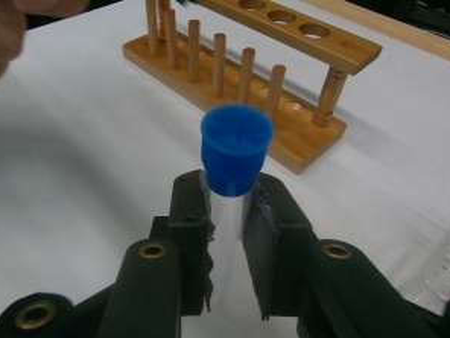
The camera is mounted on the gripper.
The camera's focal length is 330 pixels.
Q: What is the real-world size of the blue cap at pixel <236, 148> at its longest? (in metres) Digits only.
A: 0.020
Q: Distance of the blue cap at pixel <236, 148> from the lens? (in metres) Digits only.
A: 0.060
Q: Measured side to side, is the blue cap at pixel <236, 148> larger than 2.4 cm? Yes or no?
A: No.
